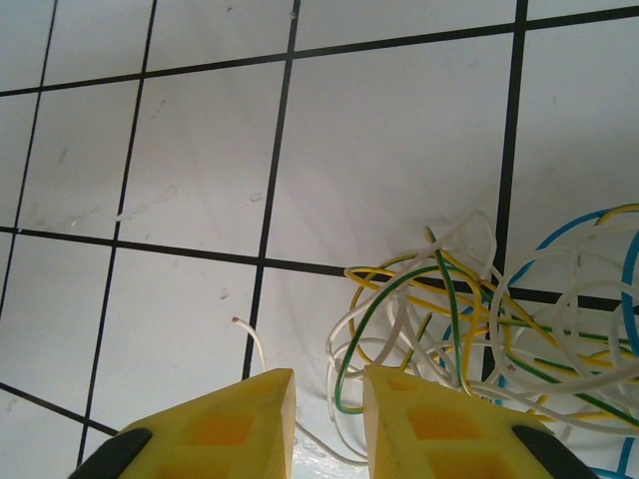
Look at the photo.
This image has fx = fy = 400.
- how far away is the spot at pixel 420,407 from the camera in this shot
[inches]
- 2.8 inches
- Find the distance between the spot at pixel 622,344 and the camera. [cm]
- 12.3 centimeters
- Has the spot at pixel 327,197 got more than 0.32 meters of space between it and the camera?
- no
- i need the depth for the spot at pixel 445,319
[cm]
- 14.6 centimeters
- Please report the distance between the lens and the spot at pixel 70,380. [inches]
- 8.9 inches
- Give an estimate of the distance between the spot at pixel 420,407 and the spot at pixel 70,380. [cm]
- 23.1 centimeters
